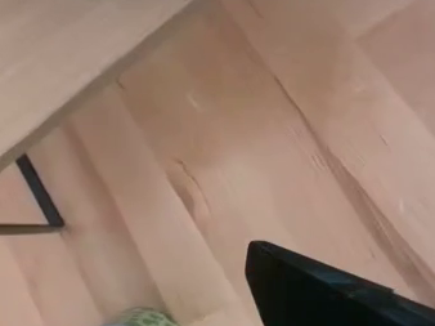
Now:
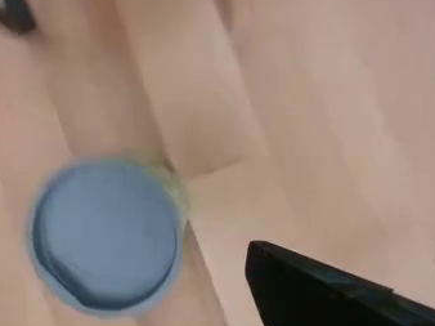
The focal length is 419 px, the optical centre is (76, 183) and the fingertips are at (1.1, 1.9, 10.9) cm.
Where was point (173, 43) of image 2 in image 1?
[155, 225]
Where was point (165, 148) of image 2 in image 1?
[163, 300]
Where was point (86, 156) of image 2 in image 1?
[108, 314]
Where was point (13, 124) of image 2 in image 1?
[55, 292]
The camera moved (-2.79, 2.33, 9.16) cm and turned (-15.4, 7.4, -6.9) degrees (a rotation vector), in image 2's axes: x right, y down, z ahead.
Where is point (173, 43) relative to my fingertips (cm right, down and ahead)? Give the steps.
Same point in image 1: (155, 225)
Lens distortion: small
Without the rotation = (155, 225) rotated by (15.4, -7.4, 6.9) degrees = (101, 118)
Shift in y = 118 − 43 = 75 px
Pixels from centre = 118 − 183 = -65 px
Depth = (focal length × move down − pixels from centre × move ahead) ÷ shift = (419 × 2.33 − (-65) × 9.16) ÷ 75 = (976.27 − (-595.4)) ÷ 75 = 1571.67 ÷ 75 = 21.0 cm
Right of the camera = (x − centre x) × depth ÷ focal length = (173 − 76) × 21.0 ÷ 419 = 4.9 cm
Down from the camera = (y − centre y) × depth ÷ focal length = (43 − 183) × 21.0 ÷ 419 = -7.0 cm
From the fingertips = (right, down, depth) − fingertips = (4.9, -7.0, 21.0) − (1.1, 1.9, 10.9) = (3.8, -8.9, 10.1) cm
If I closed now, would that point be between the fingertips? no
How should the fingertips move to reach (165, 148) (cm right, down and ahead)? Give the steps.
Same point in image 1: (163, 300)
Lens distortion: small
Without the rotation = (163, 300) rotated by (15.4, -7.4, 6.9) degrees = (98, 189)
Shift in x = 98 − 165 = -67 px
Pixels from centre = 98 − 76 = 22 px
Depth = (focal length × move right − pixels from centre × move ahead) ÷ shift = (419 × (-2.79) − 22 × 9.16) ÷ (-67) = (-1169.01 − 201.52) ÷ (-67) = -1370.53 ÷ (-67) = 20.5 cm
Right of the camera = (x − centre x) × depth ÷ focal length = (165 − 76) × 20.5 ÷ 419 = 4.4 cm
Down from the camera = (y − centre y) × depth ÷ focal length = (148 − 183) × 20.5 ÷ 419 = -1.7 cm
From the fingertips = (right, down, depth) − fingertips = (4.4, -1.7, 20.5) − (1.1, 1.9, 10.9) = (3.3, -3.6, 9.6) cm
If I closed now, would that point be between the fingertips? no
